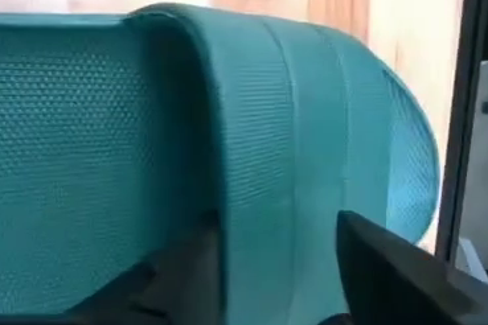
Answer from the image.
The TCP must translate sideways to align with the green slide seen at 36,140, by 56mm to the left.
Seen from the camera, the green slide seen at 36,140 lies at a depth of 95mm.
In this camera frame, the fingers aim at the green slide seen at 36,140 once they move up.
